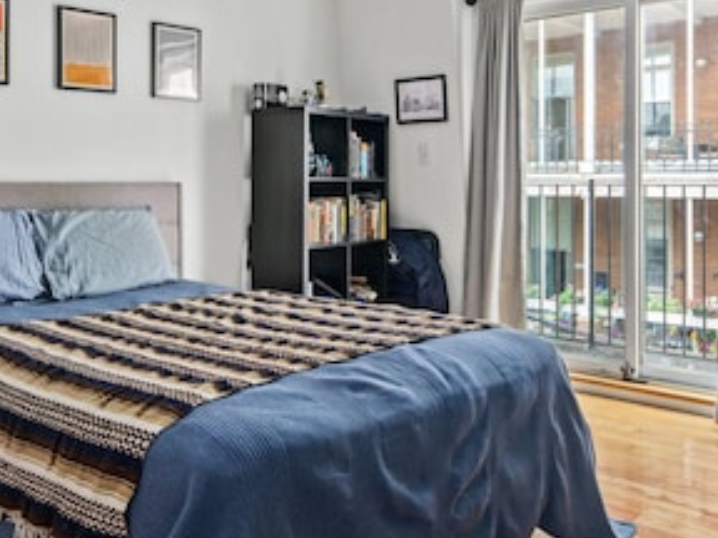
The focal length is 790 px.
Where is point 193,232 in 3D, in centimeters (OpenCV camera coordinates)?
(-93, -21, 437)

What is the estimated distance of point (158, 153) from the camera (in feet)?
13.5

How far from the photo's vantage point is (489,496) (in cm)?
223

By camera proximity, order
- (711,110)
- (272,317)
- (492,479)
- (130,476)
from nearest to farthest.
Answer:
(130,476)
(492,479)
(272,317)
(711,110)

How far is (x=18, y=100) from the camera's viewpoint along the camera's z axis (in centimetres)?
348

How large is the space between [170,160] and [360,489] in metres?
2.81

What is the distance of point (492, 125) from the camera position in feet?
15.2

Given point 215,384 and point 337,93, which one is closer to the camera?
point 215,384

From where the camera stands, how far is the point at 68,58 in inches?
143

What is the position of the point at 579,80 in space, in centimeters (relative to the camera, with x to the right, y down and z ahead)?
(124, -108, 454)

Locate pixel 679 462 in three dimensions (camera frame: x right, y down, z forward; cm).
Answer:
(128, 76, 345)

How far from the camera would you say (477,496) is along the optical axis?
2169mm

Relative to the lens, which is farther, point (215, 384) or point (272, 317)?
point (272, 317)

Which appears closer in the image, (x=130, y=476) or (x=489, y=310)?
(x=130, y=476)

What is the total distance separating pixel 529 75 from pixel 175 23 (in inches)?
82.0

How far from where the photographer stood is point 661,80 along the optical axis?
4.27m

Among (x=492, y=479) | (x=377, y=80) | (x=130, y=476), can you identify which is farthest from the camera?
(x=377, y=80)

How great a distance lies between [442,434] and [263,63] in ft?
10.5

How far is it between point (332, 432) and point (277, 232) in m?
2.82

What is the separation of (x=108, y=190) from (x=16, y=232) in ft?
2.10

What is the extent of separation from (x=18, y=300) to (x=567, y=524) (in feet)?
7.04

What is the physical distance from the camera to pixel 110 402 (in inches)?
71.9

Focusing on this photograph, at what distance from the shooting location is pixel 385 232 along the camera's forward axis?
4.92m
